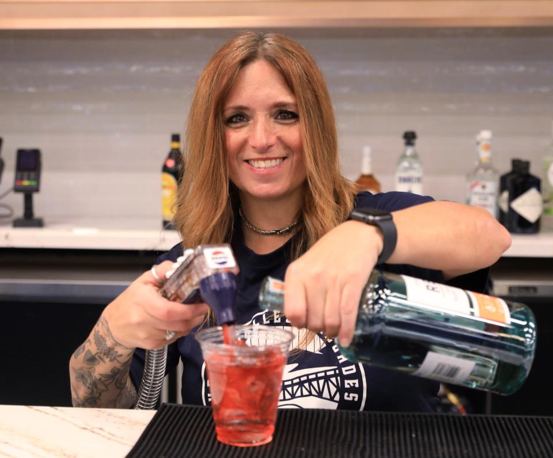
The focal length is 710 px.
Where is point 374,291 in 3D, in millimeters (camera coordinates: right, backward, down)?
(110, -793, 70)

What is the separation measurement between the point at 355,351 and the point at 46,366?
5.31ft

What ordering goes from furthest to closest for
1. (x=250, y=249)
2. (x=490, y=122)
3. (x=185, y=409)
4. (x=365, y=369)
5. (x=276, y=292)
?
(x=490, y=122) > (x=250, y=249) > (x=365, y=369) > (x=185, y=409) > (x=276, y=292)

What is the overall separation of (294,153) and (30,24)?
1375 mm

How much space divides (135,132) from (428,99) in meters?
1.12

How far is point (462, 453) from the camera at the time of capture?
0.77m

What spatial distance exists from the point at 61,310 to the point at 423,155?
1.40 meters

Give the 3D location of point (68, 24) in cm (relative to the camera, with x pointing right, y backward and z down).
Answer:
(-67, -228, -66)

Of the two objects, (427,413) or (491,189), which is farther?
(491,189)

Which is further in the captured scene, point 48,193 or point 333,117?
point 48,193

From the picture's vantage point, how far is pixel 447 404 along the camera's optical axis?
6.86 ft

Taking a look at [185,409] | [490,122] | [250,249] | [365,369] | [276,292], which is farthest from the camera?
[490,122]

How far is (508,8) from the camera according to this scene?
2.17 meters

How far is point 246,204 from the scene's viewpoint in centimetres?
141

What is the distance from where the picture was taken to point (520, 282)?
6.71 ft

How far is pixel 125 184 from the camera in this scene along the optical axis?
276cm

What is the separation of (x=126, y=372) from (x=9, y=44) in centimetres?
200

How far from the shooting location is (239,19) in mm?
2217

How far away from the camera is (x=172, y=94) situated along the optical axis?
271cm

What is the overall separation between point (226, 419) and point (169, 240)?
56.8 inches

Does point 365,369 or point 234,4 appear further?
point 234,4

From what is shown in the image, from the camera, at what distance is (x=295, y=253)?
51.5 inches

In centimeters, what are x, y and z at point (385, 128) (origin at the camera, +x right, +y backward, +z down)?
(41, -265, -38)
